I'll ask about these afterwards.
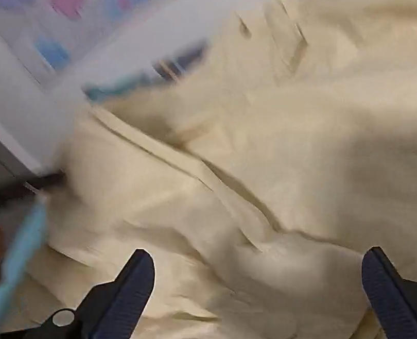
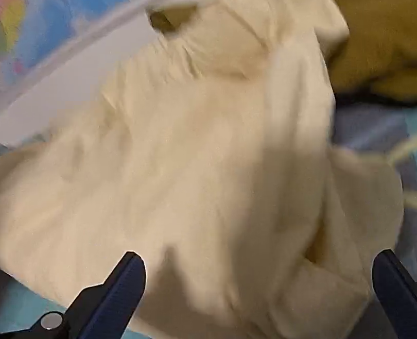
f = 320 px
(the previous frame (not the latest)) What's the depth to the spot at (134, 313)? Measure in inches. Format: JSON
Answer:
{"value_in": 3.4}
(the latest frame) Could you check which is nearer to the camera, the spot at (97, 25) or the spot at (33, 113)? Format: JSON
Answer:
{"value": "spot at (97, 25)"}
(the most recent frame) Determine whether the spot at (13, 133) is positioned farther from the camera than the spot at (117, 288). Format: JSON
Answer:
{"value": true}
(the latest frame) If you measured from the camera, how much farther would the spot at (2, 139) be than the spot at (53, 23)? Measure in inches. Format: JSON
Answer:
{"value_in": 9.7}
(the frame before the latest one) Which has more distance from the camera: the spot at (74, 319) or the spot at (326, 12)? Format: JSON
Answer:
{"value": "spot at (326, 12)"}
